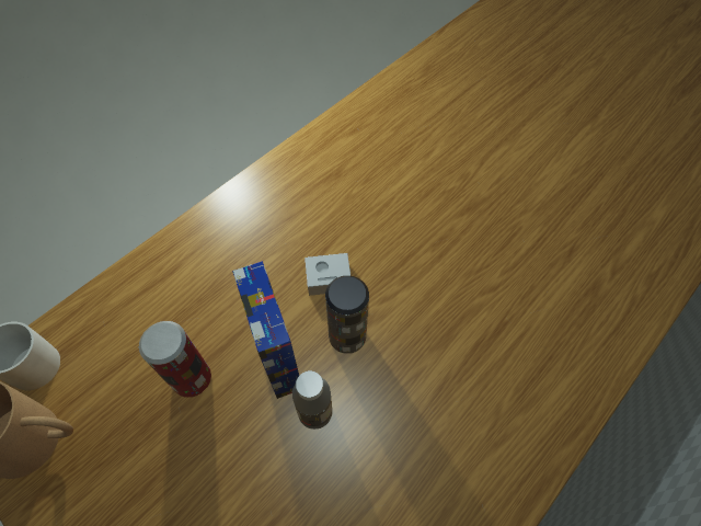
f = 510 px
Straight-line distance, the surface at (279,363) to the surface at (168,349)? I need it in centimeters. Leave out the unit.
12.6
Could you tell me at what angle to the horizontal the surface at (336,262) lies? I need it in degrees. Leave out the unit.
0
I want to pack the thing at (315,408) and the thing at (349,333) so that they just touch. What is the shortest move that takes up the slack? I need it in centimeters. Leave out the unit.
6.4
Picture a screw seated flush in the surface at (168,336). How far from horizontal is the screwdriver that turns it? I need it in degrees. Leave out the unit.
90
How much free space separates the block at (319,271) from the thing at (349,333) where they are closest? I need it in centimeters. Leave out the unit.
4.7
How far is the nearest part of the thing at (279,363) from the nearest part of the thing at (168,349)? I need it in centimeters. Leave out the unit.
7.3
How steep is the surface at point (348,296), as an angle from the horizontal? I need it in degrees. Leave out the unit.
0
